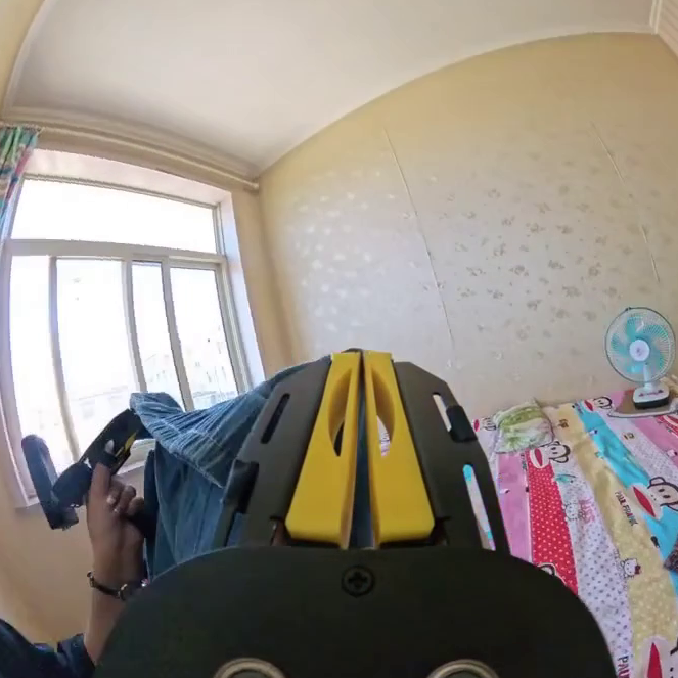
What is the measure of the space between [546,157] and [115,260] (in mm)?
2812

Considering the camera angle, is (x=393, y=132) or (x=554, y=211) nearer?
(x=554, y=211)

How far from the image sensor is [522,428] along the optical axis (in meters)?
1.149

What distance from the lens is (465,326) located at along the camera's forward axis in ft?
5.295

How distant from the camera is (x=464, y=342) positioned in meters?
1.623

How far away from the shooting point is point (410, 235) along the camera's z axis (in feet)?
5.776

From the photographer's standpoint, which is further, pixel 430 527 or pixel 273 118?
pixel 273 118

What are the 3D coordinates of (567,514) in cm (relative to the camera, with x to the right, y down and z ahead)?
(64.4, 48.9, 54.8)

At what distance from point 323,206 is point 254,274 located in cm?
79.6

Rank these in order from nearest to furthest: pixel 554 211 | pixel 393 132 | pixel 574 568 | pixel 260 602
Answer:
pixel 260 602 → pixel 574 568 → pixel 554 211 → pixel 393 132

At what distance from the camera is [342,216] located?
203.4 cm

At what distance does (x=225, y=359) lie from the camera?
2.178 metres

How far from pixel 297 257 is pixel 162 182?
129.9 cm

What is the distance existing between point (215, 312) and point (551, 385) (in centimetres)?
242.9

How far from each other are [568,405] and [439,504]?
5.770 feet

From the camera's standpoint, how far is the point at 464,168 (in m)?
1.508

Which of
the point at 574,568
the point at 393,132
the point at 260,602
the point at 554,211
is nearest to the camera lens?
the point at 260,602

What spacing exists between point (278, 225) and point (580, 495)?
8.683 ft

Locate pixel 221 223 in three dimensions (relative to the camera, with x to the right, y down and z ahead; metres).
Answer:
(-1.063, -1.046, 2.365)

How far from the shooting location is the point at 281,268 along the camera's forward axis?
2404 millimetres

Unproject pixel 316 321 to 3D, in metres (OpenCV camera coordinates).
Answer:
(-0.178, -0.137, 2.241)

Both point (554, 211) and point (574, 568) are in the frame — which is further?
point (554, 211)

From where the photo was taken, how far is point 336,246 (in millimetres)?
2080
